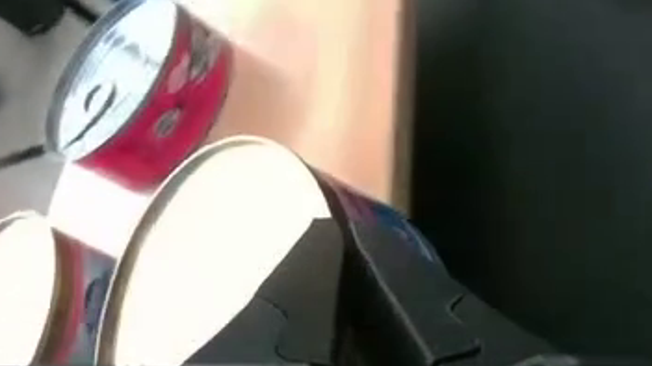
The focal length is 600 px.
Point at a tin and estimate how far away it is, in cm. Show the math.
Location: (145, 80)
Edges: (97, 169), (186, 13)
Apparent size = sqrt((186 - 97)^2 + (169 - 13)^2) = 180 px
Real size: about 7.2 cm
Distance from the camera = focal length * real size / apparent size = 600 * 7.2 / 180 = 24.0 cm
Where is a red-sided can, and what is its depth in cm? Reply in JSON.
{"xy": [13, 316], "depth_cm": 19.6}
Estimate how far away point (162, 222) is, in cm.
15.8
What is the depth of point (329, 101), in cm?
21.2
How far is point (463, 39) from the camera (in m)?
0.24
